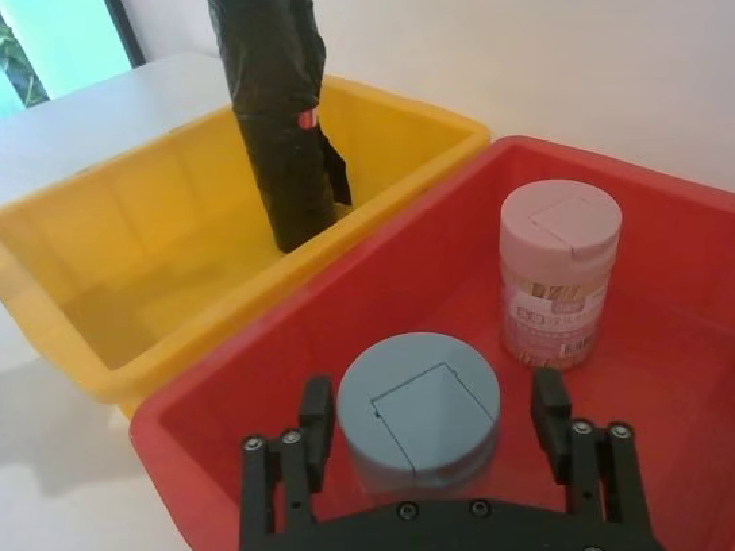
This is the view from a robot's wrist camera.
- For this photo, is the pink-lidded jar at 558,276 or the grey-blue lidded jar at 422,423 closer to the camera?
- The grey-blue lidded jar.
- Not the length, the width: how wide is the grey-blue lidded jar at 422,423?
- 1.9 in.
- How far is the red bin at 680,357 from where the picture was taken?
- 10.1 in.
